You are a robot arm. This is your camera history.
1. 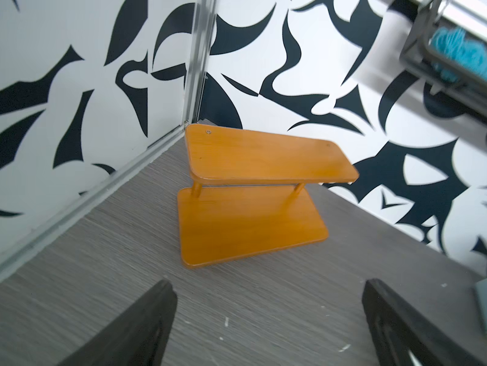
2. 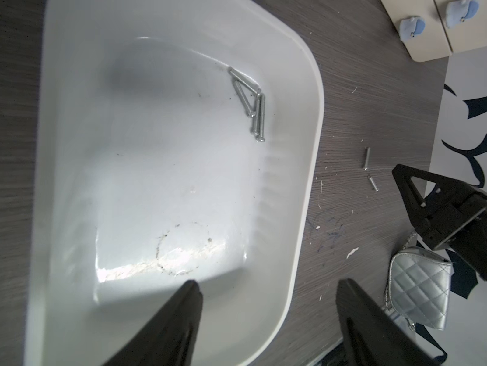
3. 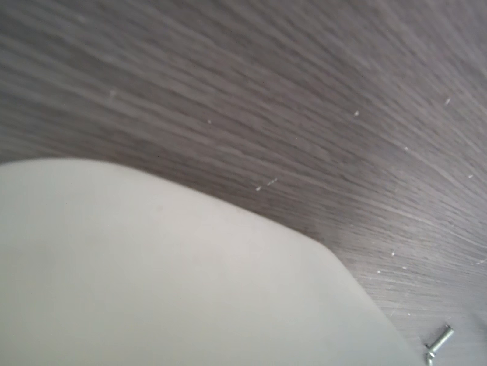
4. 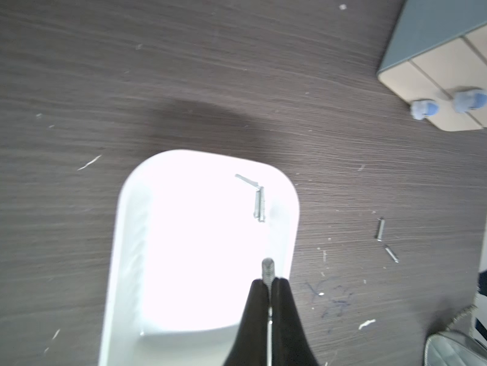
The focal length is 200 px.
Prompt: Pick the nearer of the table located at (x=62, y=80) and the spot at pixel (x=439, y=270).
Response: table located at (x=62, y=80)

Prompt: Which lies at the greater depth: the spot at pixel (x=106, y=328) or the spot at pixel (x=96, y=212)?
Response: spot at pixel (x=96, y=212)

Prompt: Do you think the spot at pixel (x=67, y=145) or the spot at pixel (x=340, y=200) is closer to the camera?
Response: spot at pixel (x=67, y=145)

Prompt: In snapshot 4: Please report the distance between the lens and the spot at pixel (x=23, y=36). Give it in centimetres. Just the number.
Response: 20.2

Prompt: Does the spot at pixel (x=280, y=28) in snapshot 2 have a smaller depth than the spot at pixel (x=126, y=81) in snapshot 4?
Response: Yes.

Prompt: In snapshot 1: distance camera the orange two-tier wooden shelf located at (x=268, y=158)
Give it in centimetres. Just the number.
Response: 30.4

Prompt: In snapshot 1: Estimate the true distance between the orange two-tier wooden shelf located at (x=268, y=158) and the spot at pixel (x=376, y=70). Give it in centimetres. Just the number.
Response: 29.5

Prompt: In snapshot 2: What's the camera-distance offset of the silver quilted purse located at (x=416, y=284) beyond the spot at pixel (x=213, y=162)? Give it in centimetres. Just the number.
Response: 19.8

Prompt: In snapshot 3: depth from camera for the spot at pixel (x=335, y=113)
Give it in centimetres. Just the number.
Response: 6.6

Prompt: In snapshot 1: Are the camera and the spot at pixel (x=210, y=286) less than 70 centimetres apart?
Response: Yes.

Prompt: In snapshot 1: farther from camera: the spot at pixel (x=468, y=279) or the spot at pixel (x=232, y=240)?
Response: spot at pixel (x=468, y=279)

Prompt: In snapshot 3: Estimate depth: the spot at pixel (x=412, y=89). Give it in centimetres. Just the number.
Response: 6.6

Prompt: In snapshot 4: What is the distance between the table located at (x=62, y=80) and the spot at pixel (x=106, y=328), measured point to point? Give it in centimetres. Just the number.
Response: 21.6

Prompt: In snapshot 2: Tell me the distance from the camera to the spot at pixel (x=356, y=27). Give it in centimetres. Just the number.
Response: 25.1

